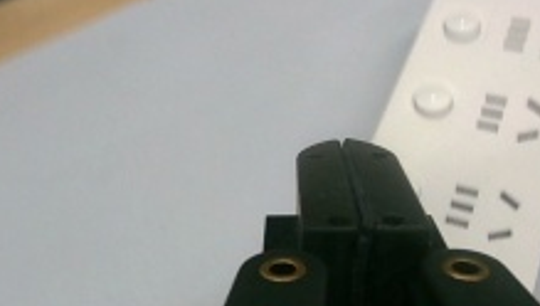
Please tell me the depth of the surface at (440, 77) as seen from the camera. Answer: About 8.8 in
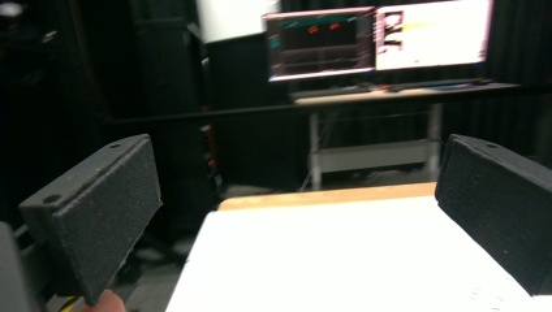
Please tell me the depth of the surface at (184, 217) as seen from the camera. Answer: About 65.0 in
